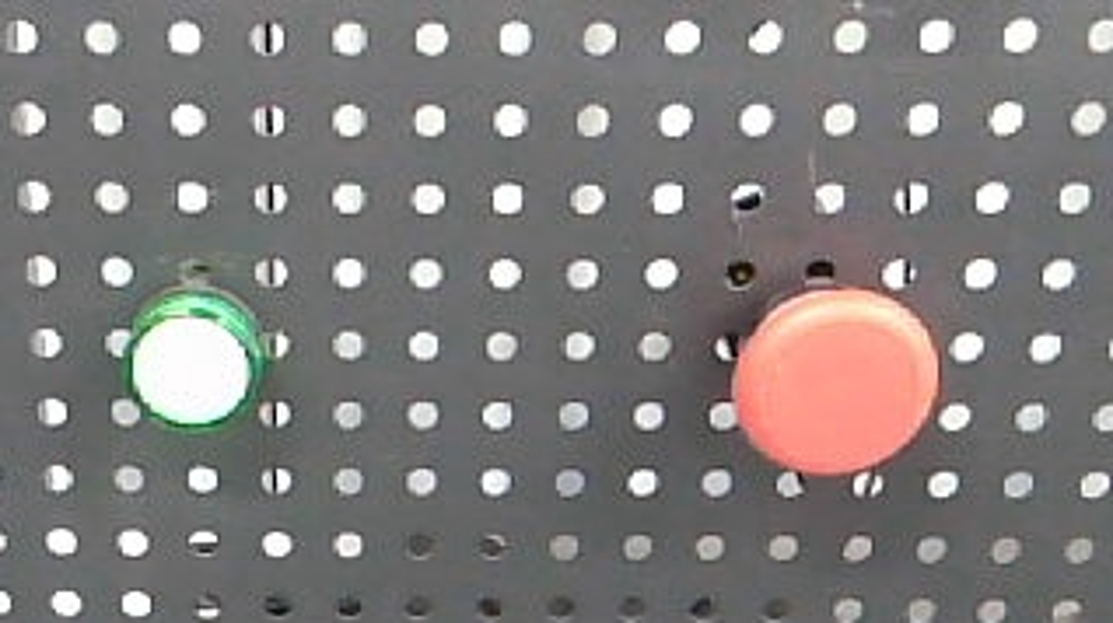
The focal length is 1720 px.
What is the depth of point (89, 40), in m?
0.331
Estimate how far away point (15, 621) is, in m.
0.389
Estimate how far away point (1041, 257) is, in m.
0.346
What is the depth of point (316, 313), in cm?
35.4
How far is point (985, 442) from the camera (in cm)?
36.6
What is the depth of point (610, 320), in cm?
35.1
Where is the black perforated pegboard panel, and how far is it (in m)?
(113, 502), 0.374 m
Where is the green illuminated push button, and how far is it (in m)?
(194, 358), 0.346 m
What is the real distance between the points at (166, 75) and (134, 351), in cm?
5.5
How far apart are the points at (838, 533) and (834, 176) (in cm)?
7.9
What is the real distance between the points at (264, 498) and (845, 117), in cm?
14.2
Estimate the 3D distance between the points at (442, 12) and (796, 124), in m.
0.073
